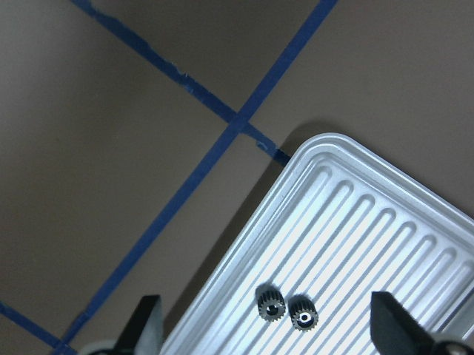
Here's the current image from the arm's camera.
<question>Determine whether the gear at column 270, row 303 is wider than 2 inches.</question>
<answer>no</answer>
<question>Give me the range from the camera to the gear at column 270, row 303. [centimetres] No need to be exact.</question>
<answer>27 centimetres</answer>
